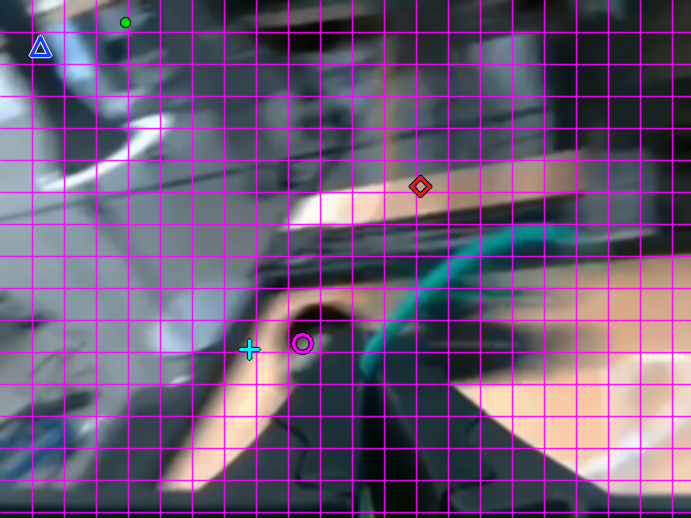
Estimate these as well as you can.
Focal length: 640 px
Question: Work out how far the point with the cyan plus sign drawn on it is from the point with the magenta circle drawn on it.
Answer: 128 mm

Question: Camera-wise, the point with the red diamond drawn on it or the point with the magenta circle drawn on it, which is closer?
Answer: the point with the magenta circle drawn on it

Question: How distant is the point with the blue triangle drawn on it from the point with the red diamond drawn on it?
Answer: 1279 mm

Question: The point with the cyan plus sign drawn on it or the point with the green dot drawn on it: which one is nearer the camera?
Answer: the point with the cyan plus sign drawn on it

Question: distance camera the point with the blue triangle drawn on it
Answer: 1541 mm

